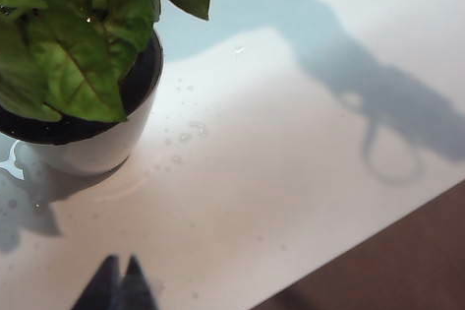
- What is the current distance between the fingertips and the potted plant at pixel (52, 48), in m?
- 0.145 meters.
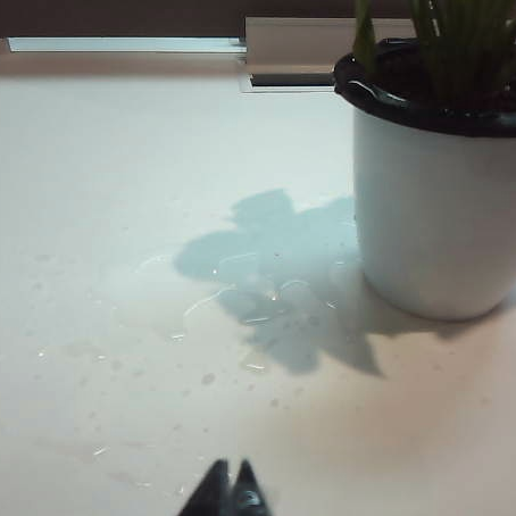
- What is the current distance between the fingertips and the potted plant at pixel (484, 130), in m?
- 0.175 meters.
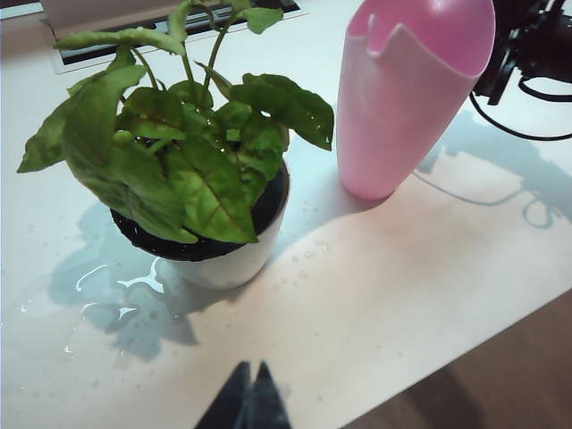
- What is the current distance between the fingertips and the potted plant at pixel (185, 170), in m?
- 0.148 meters.
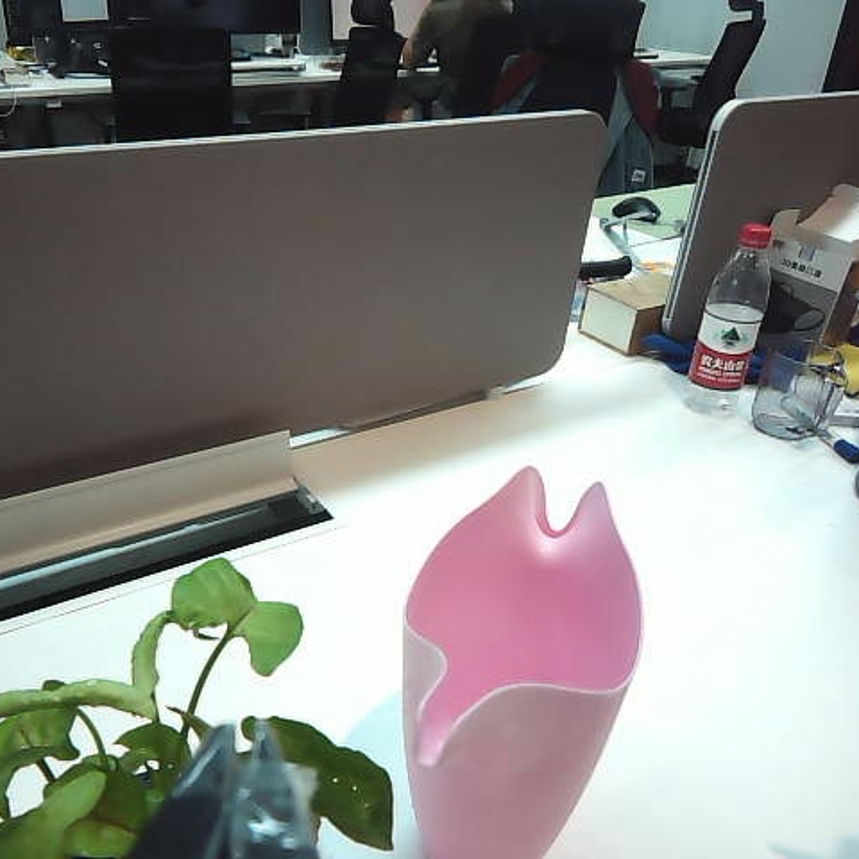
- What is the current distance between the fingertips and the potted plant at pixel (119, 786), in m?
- 0.239 meters.
